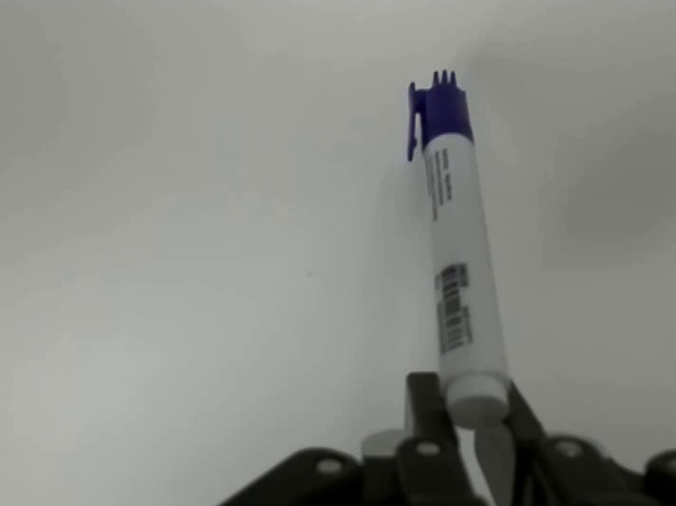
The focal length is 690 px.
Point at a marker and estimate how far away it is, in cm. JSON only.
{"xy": [474, 380], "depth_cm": 14.8}
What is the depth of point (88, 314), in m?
0.282
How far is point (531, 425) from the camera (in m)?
0.142
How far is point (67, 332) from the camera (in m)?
0.285
